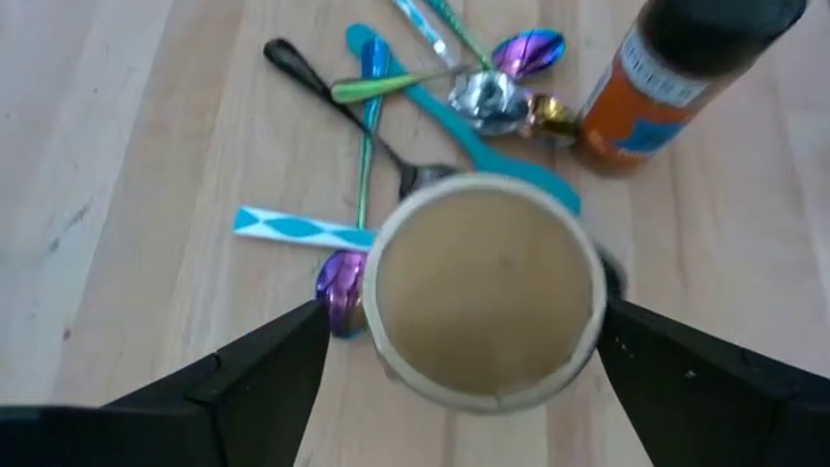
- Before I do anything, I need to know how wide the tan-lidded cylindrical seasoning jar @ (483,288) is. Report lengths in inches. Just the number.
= 2.2
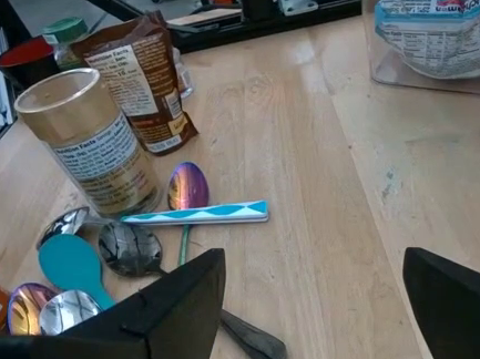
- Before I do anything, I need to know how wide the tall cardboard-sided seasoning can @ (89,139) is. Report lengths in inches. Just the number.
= 2.2
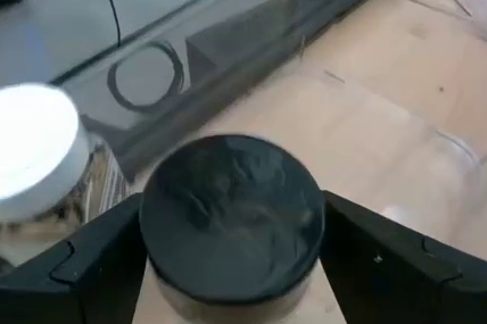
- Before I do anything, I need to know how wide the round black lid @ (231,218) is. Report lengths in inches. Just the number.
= 1.6
